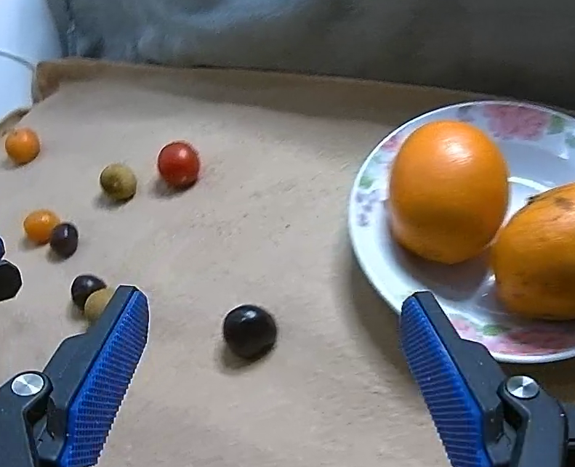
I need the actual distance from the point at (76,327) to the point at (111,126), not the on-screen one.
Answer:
221 mm
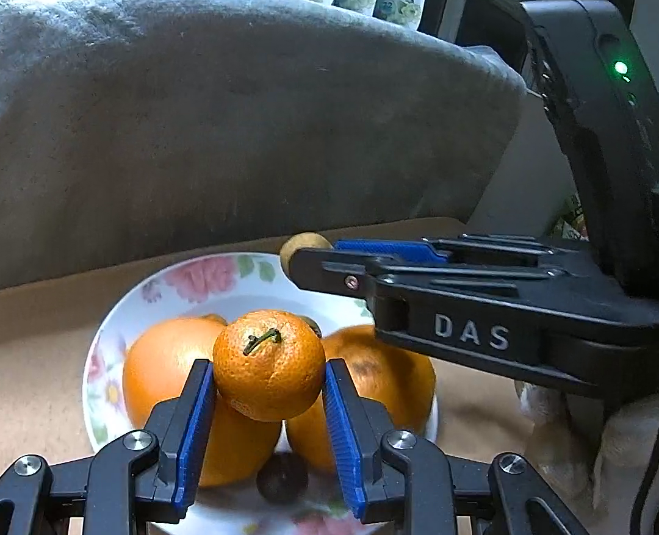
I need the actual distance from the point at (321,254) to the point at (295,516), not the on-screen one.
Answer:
113 mm
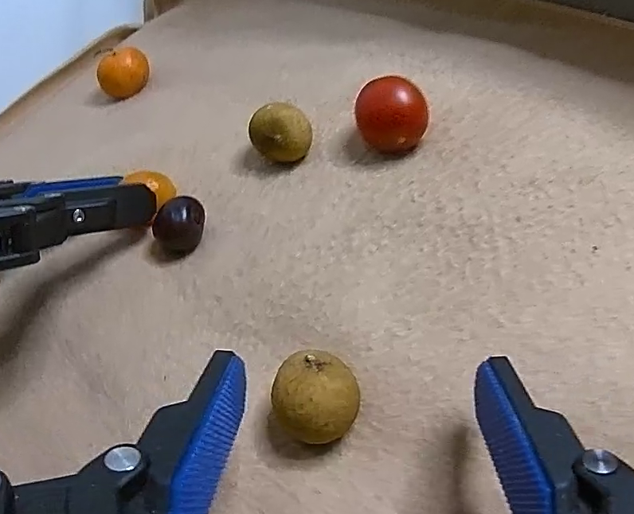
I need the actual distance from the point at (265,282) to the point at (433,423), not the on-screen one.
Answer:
80 mm
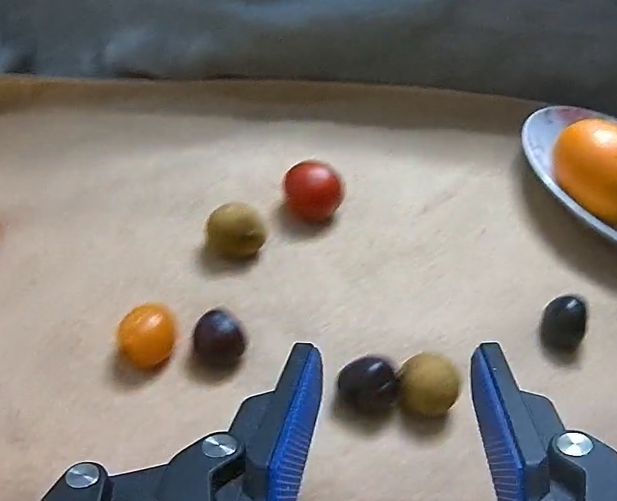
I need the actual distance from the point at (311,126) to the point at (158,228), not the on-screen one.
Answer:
135 mm
